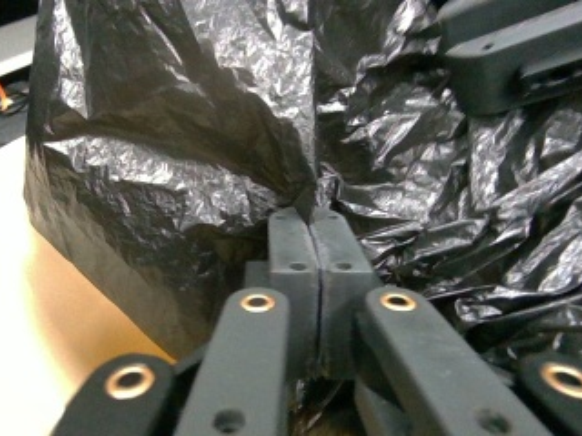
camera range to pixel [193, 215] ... 0.10 metres
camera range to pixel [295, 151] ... 0.09 metres
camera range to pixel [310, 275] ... 0.07 metres
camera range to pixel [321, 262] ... 0.08 metres
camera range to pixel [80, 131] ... 0.10 metres
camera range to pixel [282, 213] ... 0.10 metres
